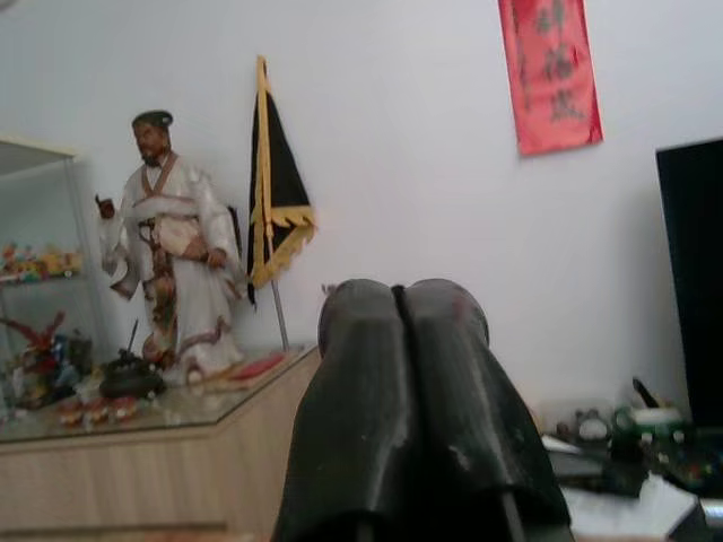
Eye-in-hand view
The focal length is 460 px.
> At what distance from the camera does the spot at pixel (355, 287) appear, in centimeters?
About 9.2 cm.
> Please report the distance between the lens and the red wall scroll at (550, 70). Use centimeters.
Approximately 110.3 cm.
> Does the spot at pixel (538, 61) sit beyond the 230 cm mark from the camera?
No.
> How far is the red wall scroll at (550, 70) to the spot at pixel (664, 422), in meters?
Looks like 0.861 m.
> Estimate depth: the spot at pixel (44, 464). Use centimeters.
Somewhere near 80.6 cm.
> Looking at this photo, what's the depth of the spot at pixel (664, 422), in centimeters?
101.1 cm from the camera.
